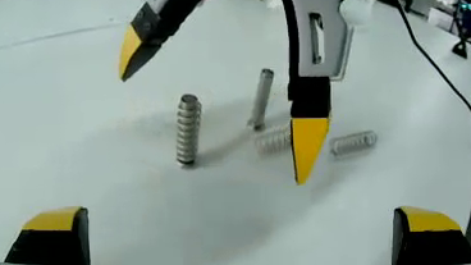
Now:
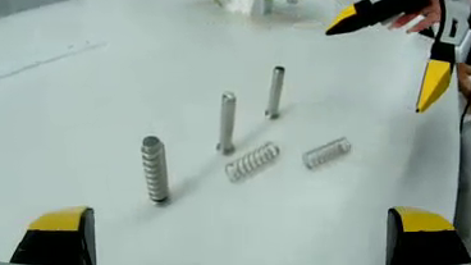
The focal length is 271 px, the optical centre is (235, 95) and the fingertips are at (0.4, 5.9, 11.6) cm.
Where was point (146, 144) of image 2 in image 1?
[184, 100]
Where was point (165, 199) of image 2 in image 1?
[193, 162]
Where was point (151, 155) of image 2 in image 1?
[188, 112]
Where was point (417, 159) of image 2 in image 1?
[438, 161]
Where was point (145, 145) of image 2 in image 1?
[183, 101]
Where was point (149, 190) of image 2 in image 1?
[178, 149]
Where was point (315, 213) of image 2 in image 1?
[336, 196]
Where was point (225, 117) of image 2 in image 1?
[261, 93]
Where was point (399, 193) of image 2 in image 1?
[418, 191]
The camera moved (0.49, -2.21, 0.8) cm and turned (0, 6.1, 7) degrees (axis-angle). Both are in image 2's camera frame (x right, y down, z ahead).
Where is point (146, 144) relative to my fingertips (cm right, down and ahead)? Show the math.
Match in image 1: (184, 100)
Lens distortion: small
Corrected for the turn = (184, 100) rotated by (0, -6.1, -7) degrees = (154, 108)
Parallax in y = 108 - 144 = -36 px
Pixels from centre = 108 - 95 = 13 px
Depth = (focal length * move down - pixels from centre * move ahead) / parallax = (271 * (-2.21) - 13 * 0.8) / (-36) = (-598.91 - 10.4) / (-36) = -609.31 / (-36) = 16.9 cm
Right of the camera: about -5.8 cm
Down from the camera: about 3.2 cm
Offset = (right, down, depth) - fingertips = (-5.8, 3.2, 16.9) - (0.4, 5.9, 11.6) = (-6.2, -2.7, 5.3) cm
Would closing now pinch that exact spot? no
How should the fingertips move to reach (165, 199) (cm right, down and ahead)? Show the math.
Match in image 1: (193, 162)
Lens distortion: too large to triangulate
Depth: about 18.9 cm
Right of the camera: about -5.2 cm
Down from the camera: about 7.8 cm
Offset = (right, down, depth) - fingertips = (-5.2, 7.8, 18.9) - (0.4, 5.9, 11.6) = (-5.6, 1.9, 7.3) cm
Would closing now pinch that exact spot? no
